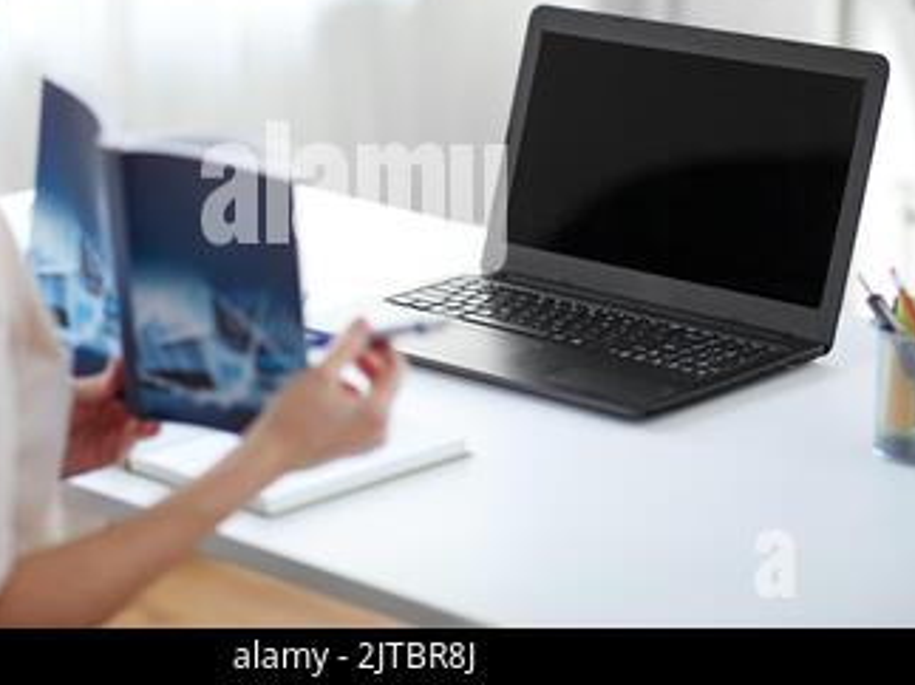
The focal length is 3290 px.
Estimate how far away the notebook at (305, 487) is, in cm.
259.5
